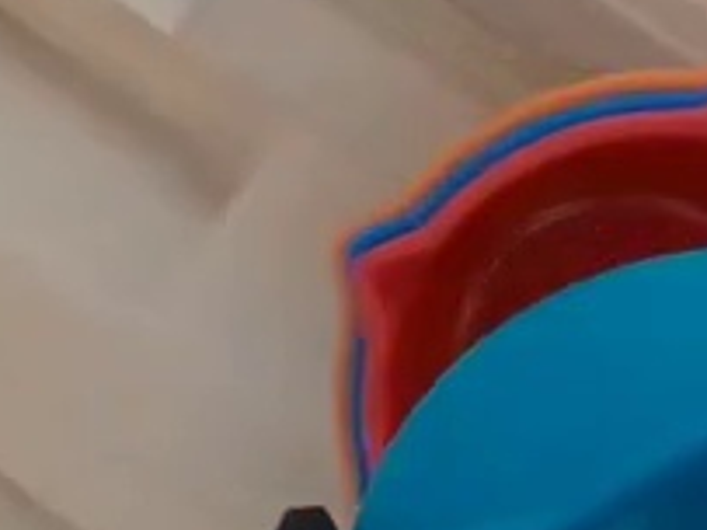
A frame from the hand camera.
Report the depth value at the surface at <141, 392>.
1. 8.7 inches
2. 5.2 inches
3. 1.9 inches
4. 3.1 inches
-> 1
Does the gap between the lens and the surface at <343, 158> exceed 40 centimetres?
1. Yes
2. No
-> 2
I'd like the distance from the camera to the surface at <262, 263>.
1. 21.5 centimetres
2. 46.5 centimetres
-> 1
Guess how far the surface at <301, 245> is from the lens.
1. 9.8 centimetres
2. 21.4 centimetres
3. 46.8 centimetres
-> 2
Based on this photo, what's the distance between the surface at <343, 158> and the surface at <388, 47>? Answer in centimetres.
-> 2.1 centimetres
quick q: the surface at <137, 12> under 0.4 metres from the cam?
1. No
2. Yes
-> 2
